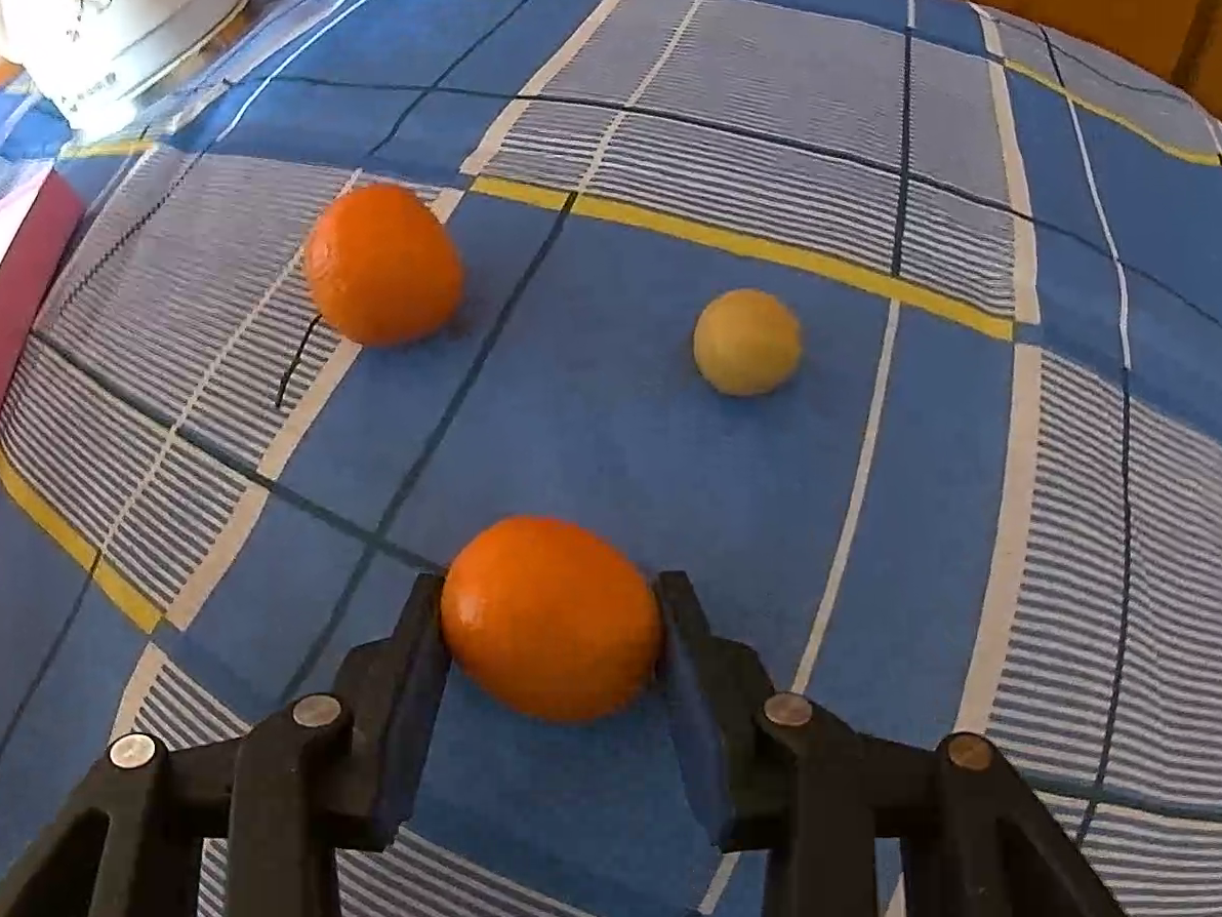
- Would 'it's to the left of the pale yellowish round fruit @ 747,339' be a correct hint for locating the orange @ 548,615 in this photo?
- Yes
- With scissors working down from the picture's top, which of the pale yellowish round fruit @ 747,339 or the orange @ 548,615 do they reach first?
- The pale yellowish round fruit
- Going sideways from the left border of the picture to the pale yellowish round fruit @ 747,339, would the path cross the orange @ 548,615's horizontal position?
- Yes
